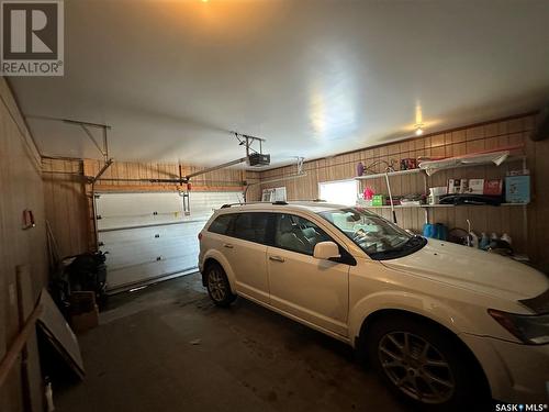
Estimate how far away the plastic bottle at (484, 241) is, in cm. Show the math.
Endpoints: (485, 232), (482, 249)
True size ≈ 26.6 cm
Size in the image = √((485 − 482)² + (249 − 232)²) = 17 px
Focal length ≈ 220 px
Depth = focal length × true size / size in the image = 220 × 26.6 / 17 = 344.2 cm
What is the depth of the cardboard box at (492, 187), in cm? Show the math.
Endpoints: (483, 187), (502, 187)
True size ≈ 27.9 cm
Size in the image = 502 − 483 = 19 px
Depth = focal length × true size / size in the image = 220 × 27.9 / 19 = 323.1 cm
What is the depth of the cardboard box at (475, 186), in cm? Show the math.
Endpoints: (468, 186), (484, 186)
True size ≈ 24.6 cm
Size in the image = 484 − 468 = 16 px
Depth = focal length × true size / size in the image = 220 × 24.6 / 16 = 338.2 cm
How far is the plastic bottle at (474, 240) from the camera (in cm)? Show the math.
Endpoints: (473, 231), (474, 247)
True size ≈ 25.3 cm
Size in the image = √((474 − 473)² + (247 − 231)²) = 16 px
Depth = focal length × true size / size in the image = 220 × 25.3 / 16 = 347.9 cm
